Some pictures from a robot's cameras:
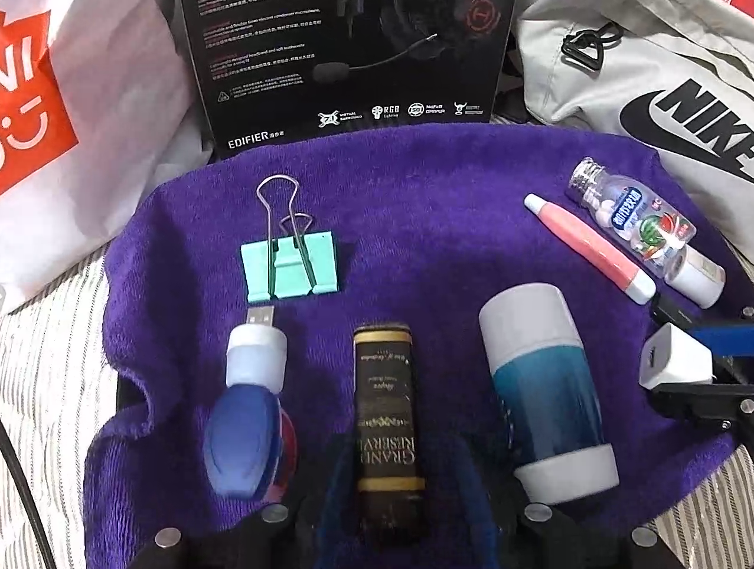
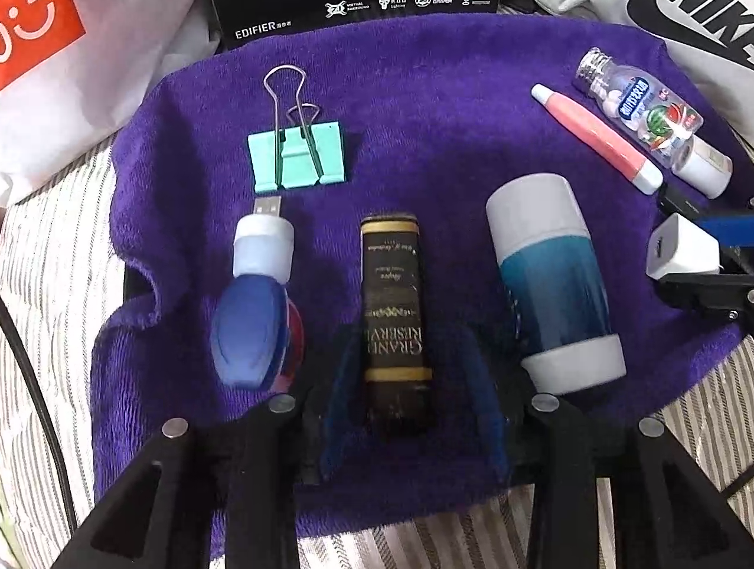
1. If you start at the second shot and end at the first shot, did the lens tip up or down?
up
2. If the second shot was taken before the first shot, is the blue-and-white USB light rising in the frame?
no
